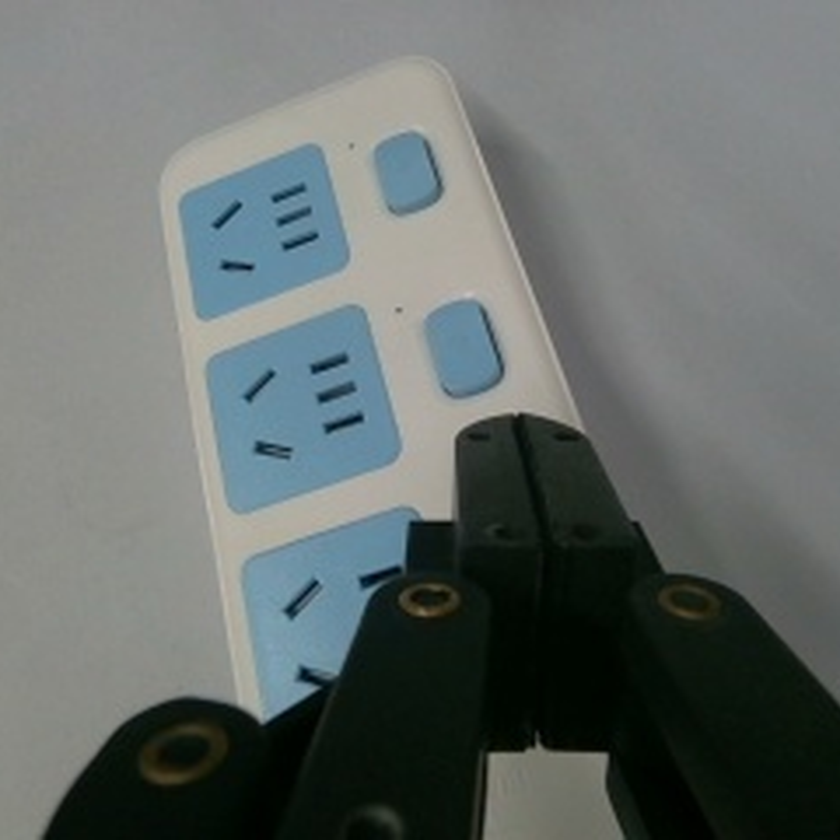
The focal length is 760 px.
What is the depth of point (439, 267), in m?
0.145
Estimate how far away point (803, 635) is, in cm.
13.7
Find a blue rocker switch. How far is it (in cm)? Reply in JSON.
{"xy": [460, 348], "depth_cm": 13.6}
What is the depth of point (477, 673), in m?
0.062
